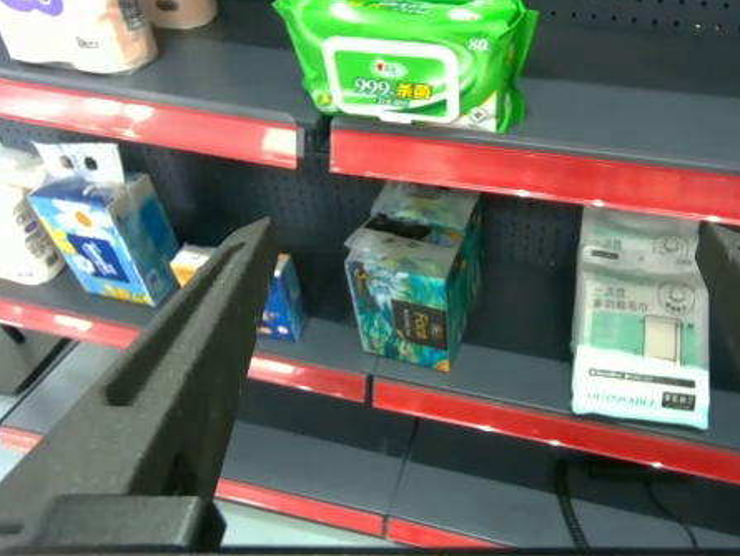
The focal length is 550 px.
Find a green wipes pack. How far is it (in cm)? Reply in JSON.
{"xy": [403, 57], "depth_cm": 42.8}
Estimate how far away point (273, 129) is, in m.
0.484
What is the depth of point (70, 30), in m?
0.516
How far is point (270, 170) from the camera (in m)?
0.873
